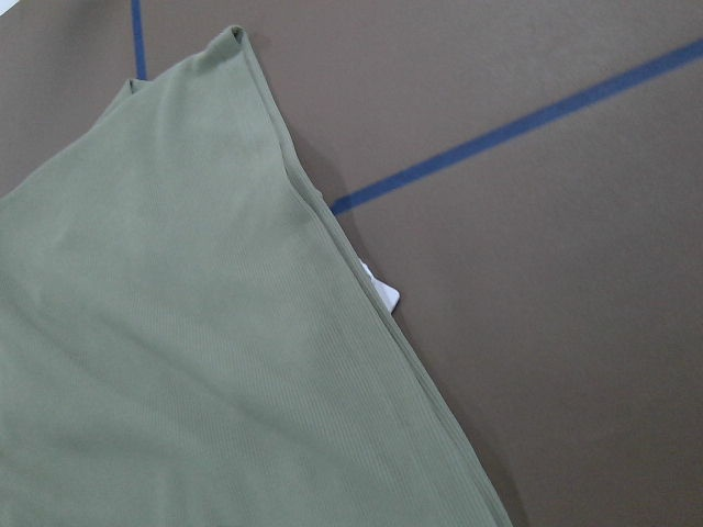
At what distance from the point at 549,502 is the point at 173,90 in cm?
37.6

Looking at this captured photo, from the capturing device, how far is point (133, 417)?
1.072 ft

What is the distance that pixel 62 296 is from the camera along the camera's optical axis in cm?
38.7

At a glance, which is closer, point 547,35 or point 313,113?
point 547,35

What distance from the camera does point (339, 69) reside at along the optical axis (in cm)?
33.6

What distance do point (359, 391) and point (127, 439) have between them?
0.539 ft

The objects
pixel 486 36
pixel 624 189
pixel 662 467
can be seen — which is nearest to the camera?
pixel 662 467

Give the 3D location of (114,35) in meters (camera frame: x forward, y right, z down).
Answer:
(0.461, -0.216, -0.206)

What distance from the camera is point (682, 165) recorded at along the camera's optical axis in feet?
0.78

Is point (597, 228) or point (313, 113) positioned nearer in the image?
point (597, 228)

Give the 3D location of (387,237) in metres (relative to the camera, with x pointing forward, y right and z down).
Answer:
(0.289, 0.020, -0.014)

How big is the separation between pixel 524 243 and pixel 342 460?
14.5 centimetres

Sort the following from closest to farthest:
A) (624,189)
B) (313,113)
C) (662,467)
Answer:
(662,467) < (624,189) < (313,113)

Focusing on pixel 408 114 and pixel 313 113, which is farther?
pixel 313 113

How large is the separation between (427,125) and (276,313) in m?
0.14

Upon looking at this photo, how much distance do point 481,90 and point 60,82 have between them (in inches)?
15.83

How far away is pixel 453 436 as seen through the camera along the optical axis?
24.5 cm

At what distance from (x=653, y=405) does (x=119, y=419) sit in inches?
12.06

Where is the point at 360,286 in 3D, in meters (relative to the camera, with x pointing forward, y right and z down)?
(0.288, 0.004, 0.014)

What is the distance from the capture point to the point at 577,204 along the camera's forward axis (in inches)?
9.90

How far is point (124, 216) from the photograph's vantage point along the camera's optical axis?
38.2 centimetres

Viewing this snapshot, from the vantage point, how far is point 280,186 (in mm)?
327

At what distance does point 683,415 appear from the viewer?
0.690 feet
